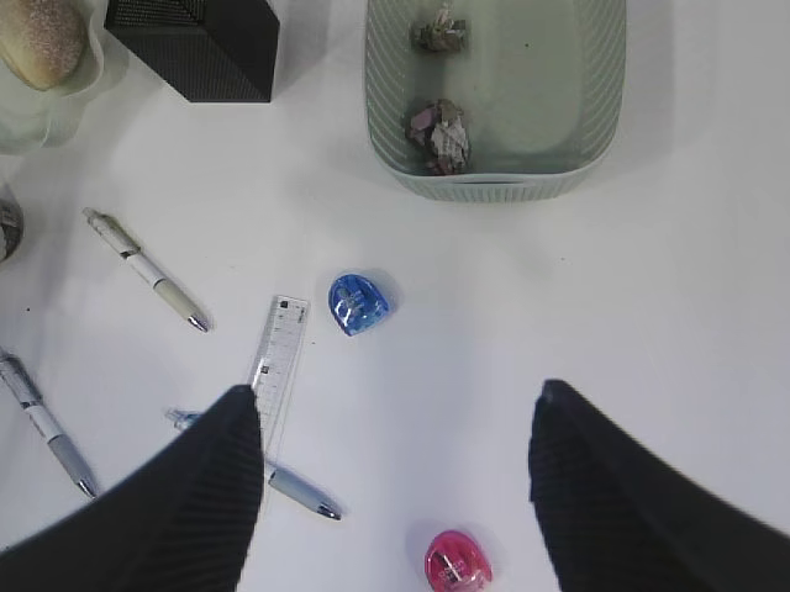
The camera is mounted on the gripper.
Suppose the planner mirrors the frame horizontally. Which side, left or right, holds the pen holder located at (212, 48)?
right
Suppose the picture is rotated 270 degrees counterclockwise. Is the pen holder located at (212, 48) then in the bottom or top half?
top
